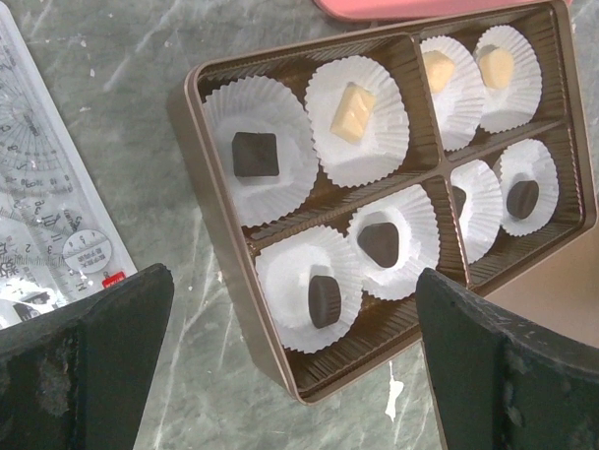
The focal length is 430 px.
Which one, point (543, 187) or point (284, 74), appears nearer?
point (284, 74)

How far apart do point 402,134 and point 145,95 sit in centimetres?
17.5

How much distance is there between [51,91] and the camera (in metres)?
0.23

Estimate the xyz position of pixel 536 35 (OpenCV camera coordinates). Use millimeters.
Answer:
(203, -162, 355)

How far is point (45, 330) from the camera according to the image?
0.293 ft

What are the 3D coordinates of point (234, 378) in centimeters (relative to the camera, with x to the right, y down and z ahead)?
(-4.4, 10.4, 28.8)

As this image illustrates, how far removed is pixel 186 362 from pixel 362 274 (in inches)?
5.27

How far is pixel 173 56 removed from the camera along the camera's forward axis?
0.841ft

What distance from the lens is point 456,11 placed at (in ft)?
1.16

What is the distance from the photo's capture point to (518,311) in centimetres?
42.1

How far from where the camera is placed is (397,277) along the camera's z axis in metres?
0.33

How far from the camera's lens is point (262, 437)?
0.30 metres

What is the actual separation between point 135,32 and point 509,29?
302mm

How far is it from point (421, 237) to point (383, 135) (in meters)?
0.08

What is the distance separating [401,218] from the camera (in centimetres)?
31.8

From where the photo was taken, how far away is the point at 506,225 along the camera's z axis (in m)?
0.37

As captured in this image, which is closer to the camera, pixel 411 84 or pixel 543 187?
pixel 411 84

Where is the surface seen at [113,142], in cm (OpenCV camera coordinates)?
(-10.6, -4.7, 24.5)

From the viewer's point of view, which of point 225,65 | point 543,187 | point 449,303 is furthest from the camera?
point 543,187

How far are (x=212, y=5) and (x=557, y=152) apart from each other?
316mm

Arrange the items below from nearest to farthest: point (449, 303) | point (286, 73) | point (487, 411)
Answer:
1. point (487, 411)
2. point (449, 303)
3. point (286, 73)

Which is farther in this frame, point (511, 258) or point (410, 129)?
point (511, 258)

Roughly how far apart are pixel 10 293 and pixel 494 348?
237mm
